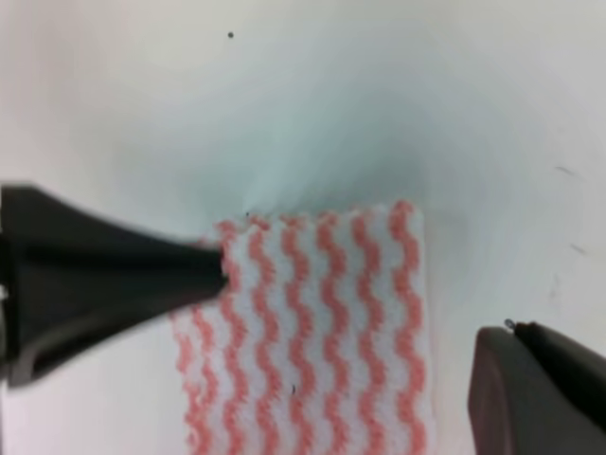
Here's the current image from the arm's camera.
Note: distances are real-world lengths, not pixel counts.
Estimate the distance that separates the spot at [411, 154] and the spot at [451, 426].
10.5 cm
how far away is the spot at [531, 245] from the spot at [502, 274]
1.5 cm
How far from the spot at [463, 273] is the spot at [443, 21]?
10.2 cm
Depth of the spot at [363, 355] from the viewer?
21.7 cm
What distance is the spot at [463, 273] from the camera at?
22.0 cm
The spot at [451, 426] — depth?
21.5 cm
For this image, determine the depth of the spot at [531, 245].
21.4 cm
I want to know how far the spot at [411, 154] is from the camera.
23.1 cm
